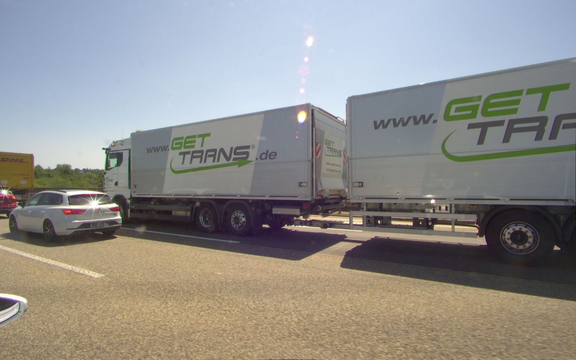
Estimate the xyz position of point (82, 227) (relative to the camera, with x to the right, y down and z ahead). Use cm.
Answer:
(-566, 111, 810)

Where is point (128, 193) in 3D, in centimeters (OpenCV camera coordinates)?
(-661, 29, 1215)

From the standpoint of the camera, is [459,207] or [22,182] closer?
[459,207]

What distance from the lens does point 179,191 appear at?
10473 millimetres

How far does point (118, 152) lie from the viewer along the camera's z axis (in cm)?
1254

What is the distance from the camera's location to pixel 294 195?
8.01 metres

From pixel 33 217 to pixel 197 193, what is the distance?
4.75 meters

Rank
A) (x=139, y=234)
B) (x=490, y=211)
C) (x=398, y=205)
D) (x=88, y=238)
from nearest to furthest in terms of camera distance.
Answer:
(x=490, y=211), (x=398, y=205), (x=88, y=238), (x=139, y=234)

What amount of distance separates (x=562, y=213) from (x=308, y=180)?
5233 mm

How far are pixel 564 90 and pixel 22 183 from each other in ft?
103

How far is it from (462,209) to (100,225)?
9431 millimetres

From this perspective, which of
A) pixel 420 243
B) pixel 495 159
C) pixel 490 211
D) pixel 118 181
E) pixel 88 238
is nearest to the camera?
pixel 495 159

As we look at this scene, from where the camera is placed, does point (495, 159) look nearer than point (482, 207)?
Yes

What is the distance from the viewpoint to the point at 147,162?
1143 centimetres

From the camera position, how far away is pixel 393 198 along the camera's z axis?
665cm

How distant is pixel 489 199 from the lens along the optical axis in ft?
18.8

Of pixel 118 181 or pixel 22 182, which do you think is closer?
pixel 118 181

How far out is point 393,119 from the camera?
6.71 meters

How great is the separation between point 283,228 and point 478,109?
23.2 feet

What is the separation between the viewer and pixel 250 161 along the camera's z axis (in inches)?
348

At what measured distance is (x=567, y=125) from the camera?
5.17 m

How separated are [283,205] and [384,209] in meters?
3.15

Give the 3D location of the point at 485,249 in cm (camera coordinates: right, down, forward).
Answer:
(479, 150, 716)
